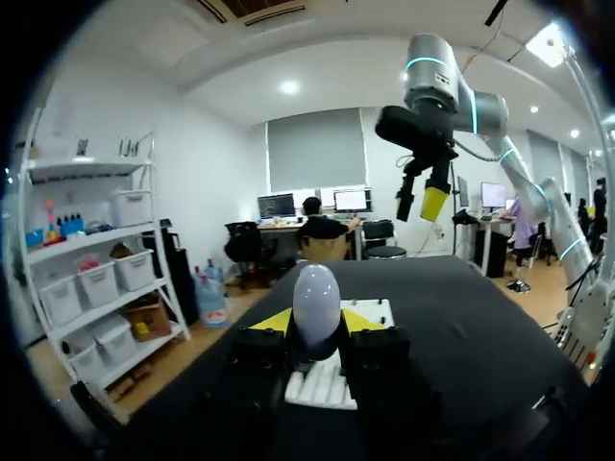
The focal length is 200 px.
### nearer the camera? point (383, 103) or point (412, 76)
point (412, 76)

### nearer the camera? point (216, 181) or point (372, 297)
point (372, 297)

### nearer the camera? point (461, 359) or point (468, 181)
point (461, 359)

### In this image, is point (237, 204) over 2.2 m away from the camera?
yes

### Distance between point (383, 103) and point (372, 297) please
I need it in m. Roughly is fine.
3.0 m

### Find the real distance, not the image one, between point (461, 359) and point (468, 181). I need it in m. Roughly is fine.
3.1 m

